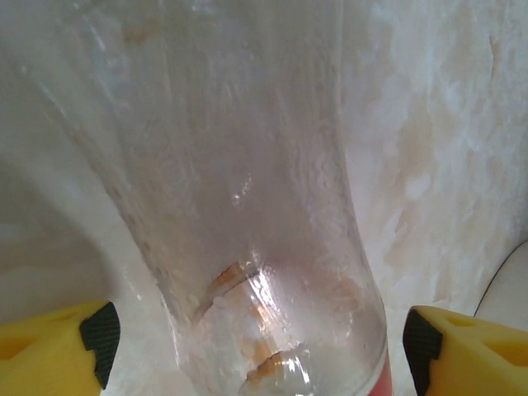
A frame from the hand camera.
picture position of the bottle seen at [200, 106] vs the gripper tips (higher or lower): higher
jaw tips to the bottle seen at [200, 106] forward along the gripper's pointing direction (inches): 1.4
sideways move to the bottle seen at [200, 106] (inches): left: 0.8
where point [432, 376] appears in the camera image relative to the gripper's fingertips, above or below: below
